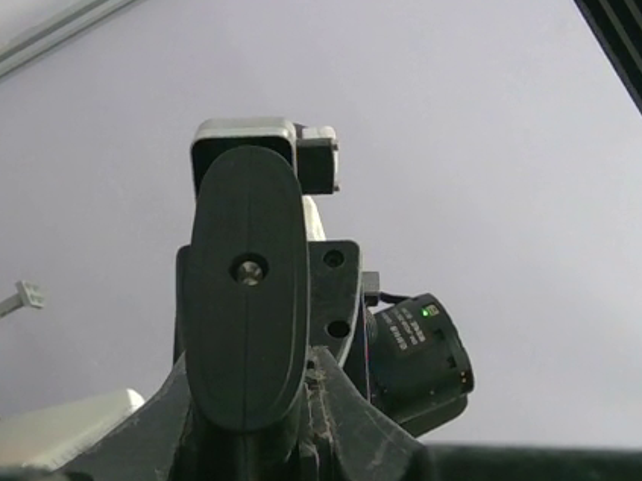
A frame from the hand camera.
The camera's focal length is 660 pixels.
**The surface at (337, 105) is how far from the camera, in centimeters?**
Close to 88.8 centimeters.

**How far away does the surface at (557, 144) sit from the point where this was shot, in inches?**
I'd estimate 34.9 inches.

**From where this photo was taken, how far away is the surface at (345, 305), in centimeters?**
Estimated at 23.2 centimeters.

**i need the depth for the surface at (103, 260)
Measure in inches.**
Around 34.1 inches.

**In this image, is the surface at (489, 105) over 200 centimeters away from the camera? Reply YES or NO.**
NO

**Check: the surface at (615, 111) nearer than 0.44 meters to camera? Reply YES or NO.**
NO

